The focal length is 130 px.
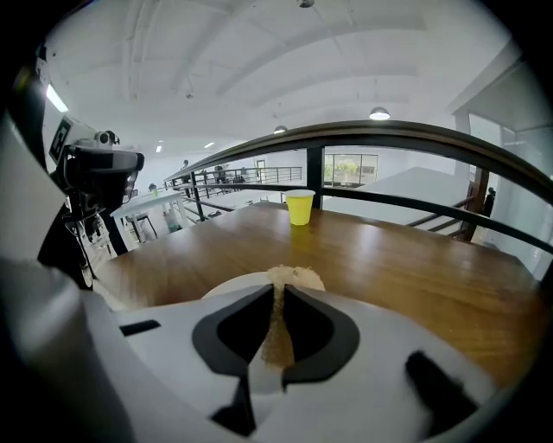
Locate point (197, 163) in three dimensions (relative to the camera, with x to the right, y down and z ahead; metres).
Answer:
(-0.742, -0.522, 1.015)

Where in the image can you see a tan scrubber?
(295, 277)

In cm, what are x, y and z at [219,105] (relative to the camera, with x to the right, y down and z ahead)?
(-196.8, -384.6, 326.8)

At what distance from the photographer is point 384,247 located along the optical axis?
0.209m

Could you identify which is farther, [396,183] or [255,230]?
[396,183]

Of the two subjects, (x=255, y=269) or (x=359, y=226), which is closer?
(x=255, y=269)

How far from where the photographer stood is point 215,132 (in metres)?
4.098

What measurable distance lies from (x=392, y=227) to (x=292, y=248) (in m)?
0.278

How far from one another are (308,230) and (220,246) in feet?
0.632

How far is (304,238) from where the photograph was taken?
0.264 m

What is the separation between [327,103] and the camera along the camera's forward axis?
350.6 cm

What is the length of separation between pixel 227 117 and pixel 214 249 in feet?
18.365

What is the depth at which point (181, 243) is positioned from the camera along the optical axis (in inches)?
10.12

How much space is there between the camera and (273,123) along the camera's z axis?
4870mm

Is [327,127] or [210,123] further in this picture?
[210,123]

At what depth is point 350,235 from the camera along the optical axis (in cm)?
26.0

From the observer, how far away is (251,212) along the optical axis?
1.462ft

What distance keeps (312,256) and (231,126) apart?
5.805 metres
